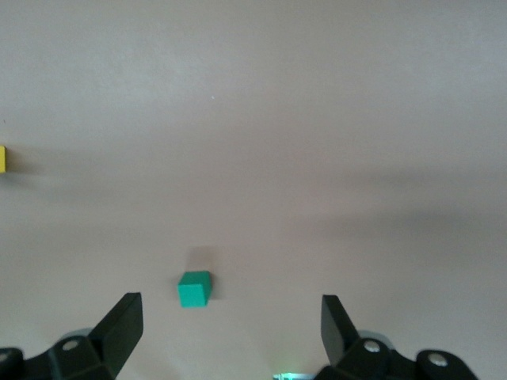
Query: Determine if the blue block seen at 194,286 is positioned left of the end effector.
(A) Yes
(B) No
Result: (A) Yes
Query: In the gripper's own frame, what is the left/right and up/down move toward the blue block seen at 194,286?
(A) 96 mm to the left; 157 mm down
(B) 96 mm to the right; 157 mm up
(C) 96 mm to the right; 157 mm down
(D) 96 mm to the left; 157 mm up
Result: (A) 96 mm to the left; 157 mm down
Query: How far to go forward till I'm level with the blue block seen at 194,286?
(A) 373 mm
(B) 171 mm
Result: (A) 373 mm
